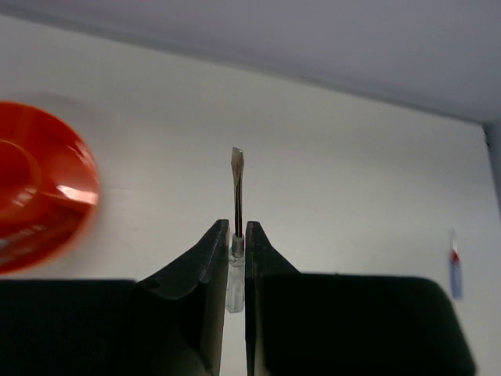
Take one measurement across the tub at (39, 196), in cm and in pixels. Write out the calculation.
Real size ≈ 14.1 cm
Edge pixels: (50, 113), (50, 257)
Size in the image = 257 − 113 = 144 px
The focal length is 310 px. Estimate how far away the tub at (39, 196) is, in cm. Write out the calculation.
Depth = focal length × real size ÷ size in the image = 310 × 14.1 ÷ 144 = 30.4 cm
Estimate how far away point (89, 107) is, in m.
0.381
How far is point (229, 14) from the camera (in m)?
0.396
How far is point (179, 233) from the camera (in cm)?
39.0
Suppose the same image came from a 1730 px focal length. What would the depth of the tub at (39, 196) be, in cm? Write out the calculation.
Depth = focal length × real size ÷ size in the image = 1730 × 14.1 ÷ 144 = 169.4 cm
